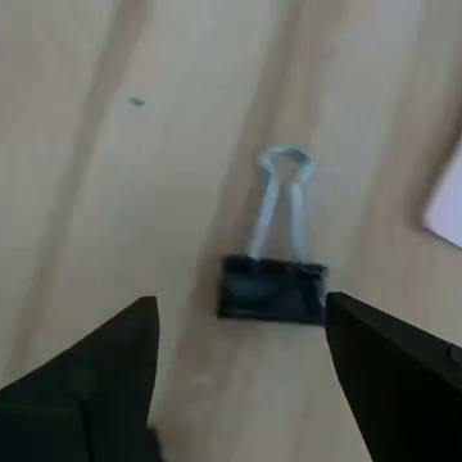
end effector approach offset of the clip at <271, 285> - 1.8 centimeters.
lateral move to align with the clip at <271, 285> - Right 1.2 centimeters.
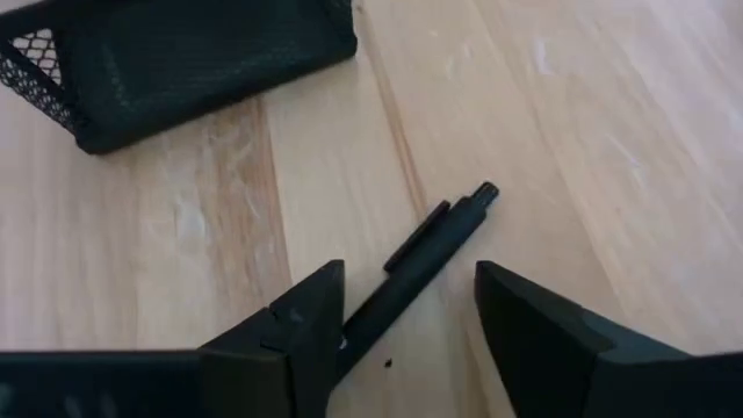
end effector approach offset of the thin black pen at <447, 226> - 1.1 centimeters.
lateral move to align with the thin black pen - Right 1.2 centimeters.
